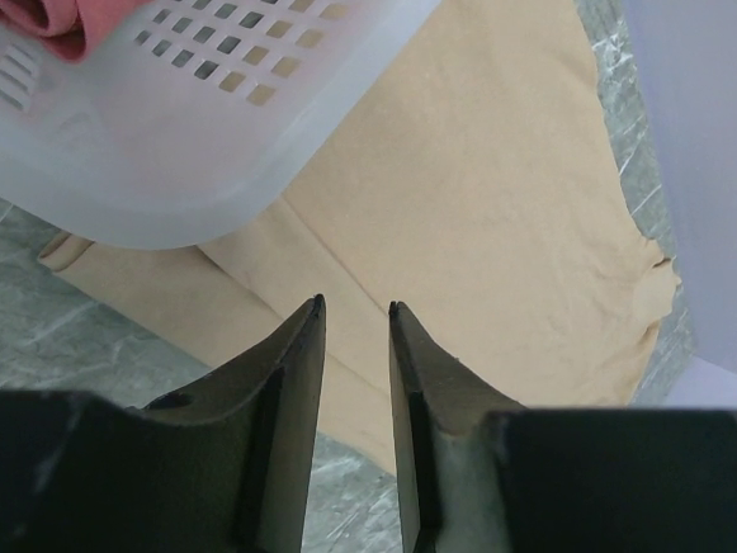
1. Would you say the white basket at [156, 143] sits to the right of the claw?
no
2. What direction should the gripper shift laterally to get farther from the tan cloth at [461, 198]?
left
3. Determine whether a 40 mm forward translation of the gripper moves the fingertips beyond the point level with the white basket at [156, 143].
yes
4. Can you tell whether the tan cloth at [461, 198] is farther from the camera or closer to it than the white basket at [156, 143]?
farther
